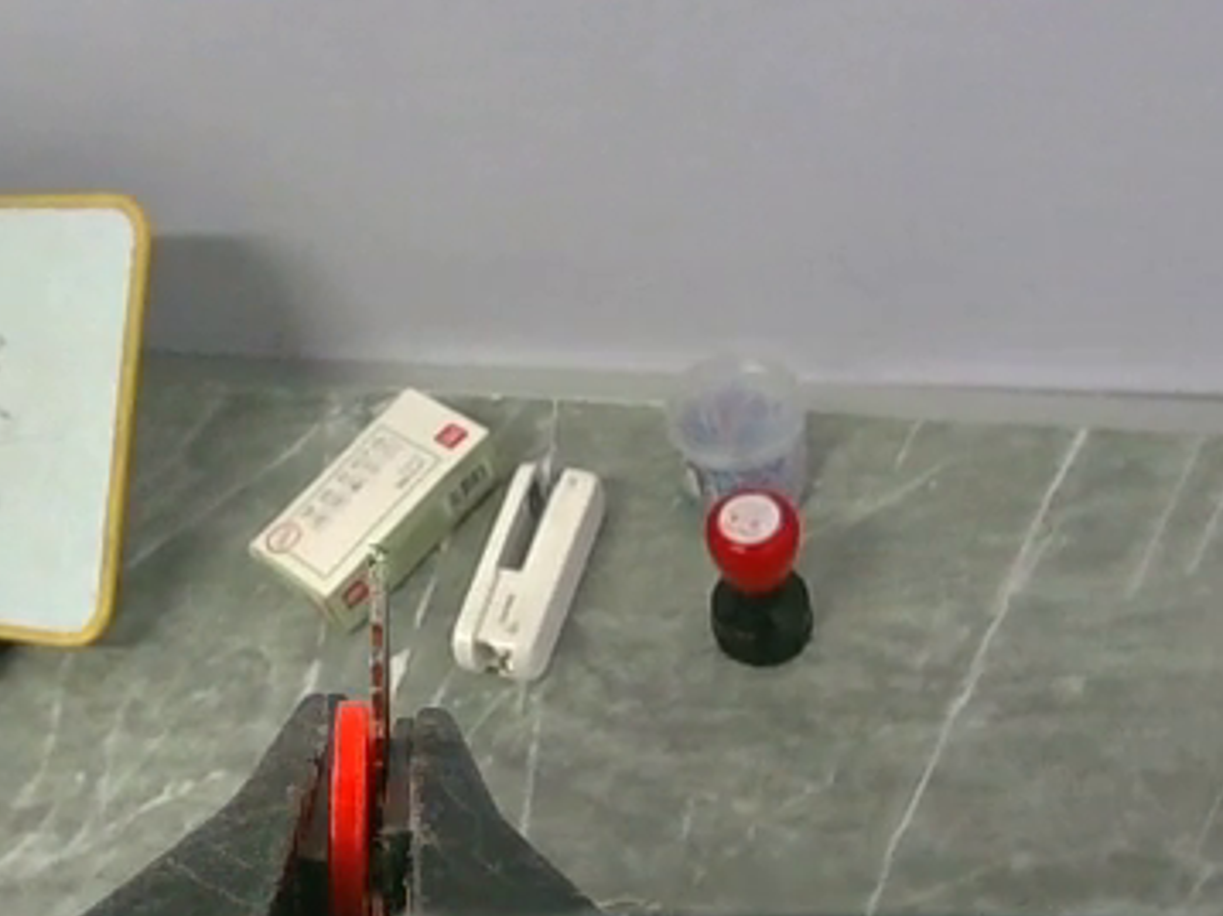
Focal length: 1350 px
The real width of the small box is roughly 2.4 inches.
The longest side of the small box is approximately 4.5 inches.
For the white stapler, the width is 1.7 inches.
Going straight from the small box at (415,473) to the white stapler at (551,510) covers 2.6 inches.
